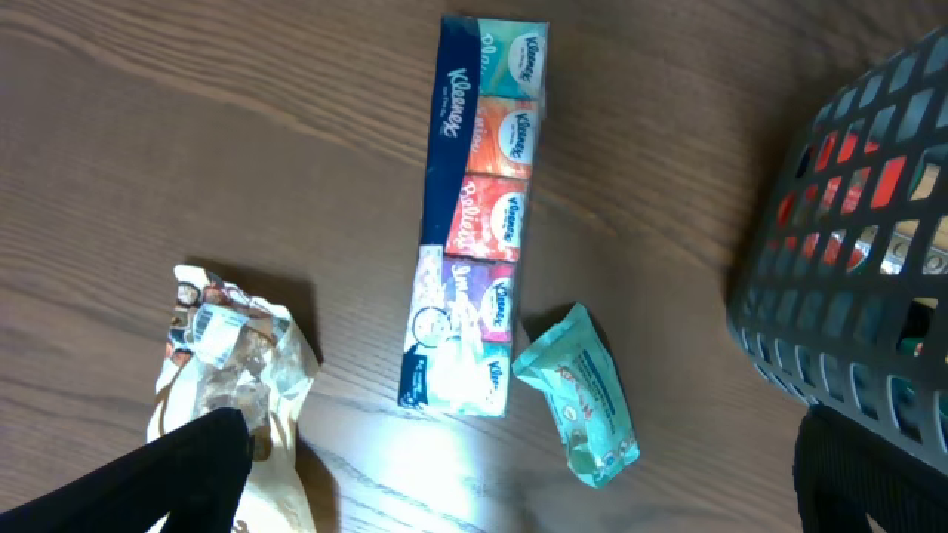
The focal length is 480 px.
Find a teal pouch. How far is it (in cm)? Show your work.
Location: (565, 364)
Opposite edges: (545, 333), (623, 467)
Apparent span = √((623 - 545)² + (467 - 333)²) = 155 px
True span ≈ 11.7 cm
Distance = focal length × true span / apparent span = 480 × 11.7 / 155 = 36.2 cm
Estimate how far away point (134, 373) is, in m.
0.38
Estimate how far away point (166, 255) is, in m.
0.38
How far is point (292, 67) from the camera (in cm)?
37.6
